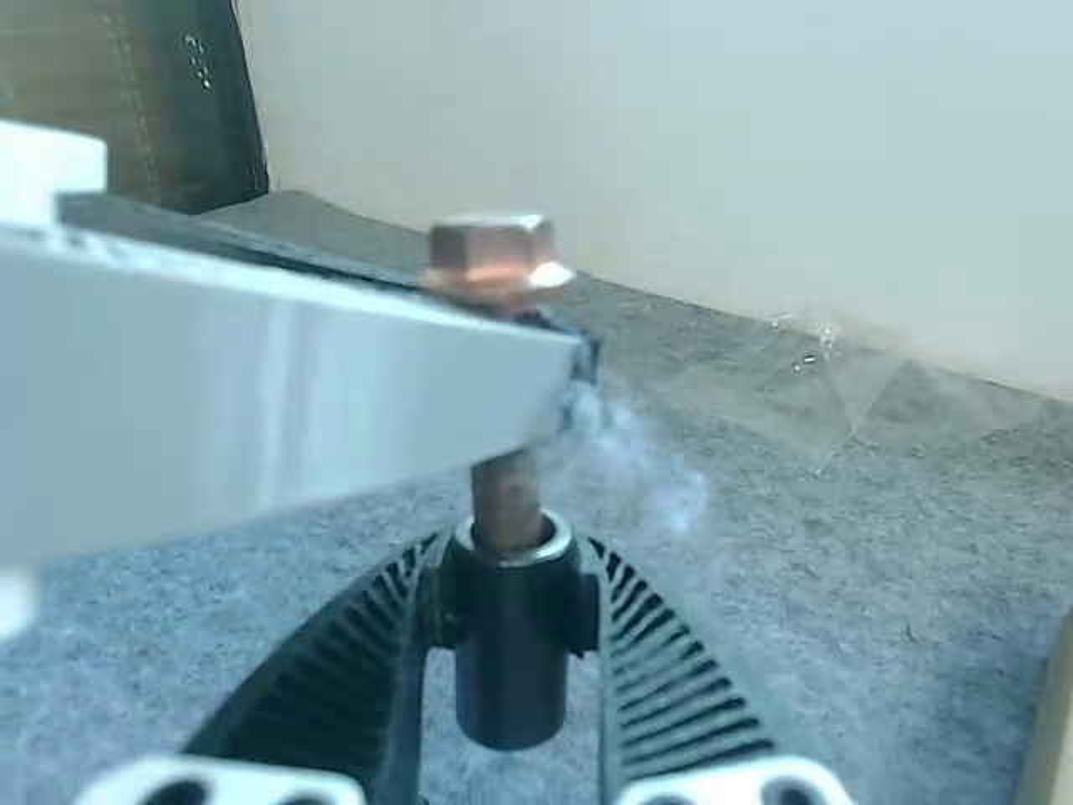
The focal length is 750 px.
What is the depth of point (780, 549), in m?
0.317
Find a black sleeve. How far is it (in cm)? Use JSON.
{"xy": [508, 646], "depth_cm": 11.0}
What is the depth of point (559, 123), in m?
0.527
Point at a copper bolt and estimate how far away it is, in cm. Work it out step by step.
Pixel: (497, 264)
Opposite edges: (497, 217), (497, 307)
Size in pixels = 307 - 217 = 90 px
Real size ≈ 1.2 cm
Distance from the camera = focal length · real size / size in pixels = 750 · 1.2 / 90 = 10.0 cm
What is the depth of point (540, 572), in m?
0.110
